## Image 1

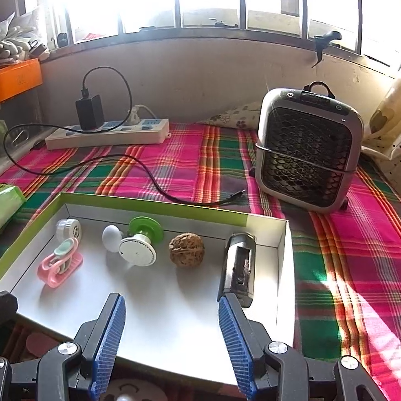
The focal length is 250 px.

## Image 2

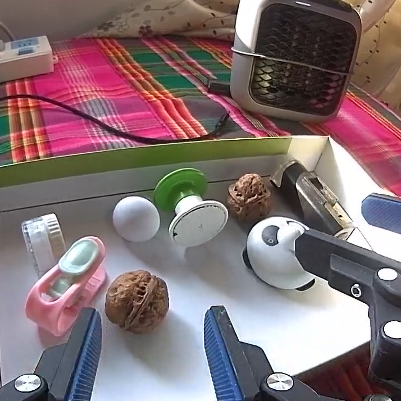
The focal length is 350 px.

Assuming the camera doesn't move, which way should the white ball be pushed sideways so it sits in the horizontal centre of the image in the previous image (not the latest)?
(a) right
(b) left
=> (a)
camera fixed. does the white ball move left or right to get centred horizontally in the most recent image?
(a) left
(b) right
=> (b)
